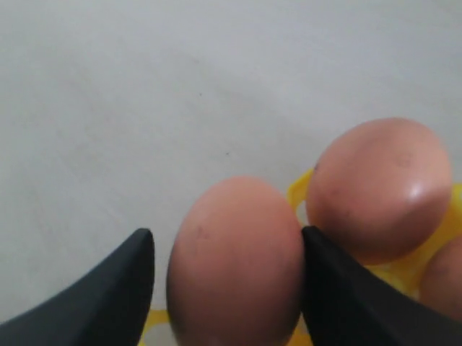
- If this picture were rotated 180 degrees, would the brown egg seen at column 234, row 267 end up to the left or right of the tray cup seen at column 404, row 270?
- Right.
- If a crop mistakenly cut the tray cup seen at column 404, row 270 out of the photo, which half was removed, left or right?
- Right.
